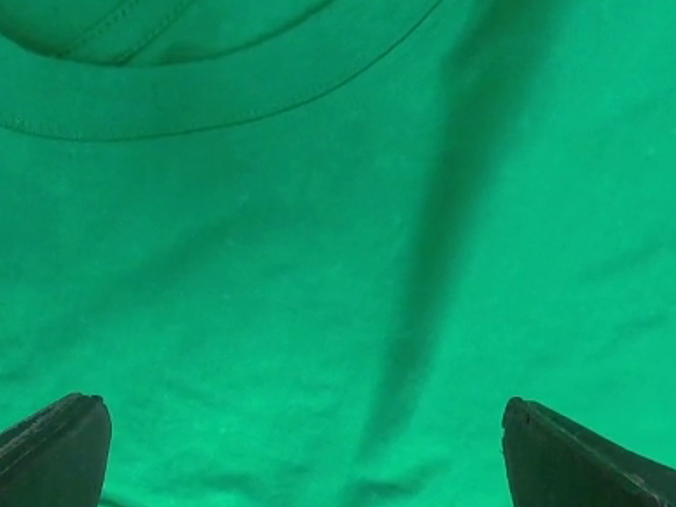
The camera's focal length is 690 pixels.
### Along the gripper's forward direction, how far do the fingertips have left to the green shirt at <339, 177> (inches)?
3.0

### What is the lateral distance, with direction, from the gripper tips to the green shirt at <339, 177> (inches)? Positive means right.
0.4

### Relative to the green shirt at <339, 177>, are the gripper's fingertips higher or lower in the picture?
lower

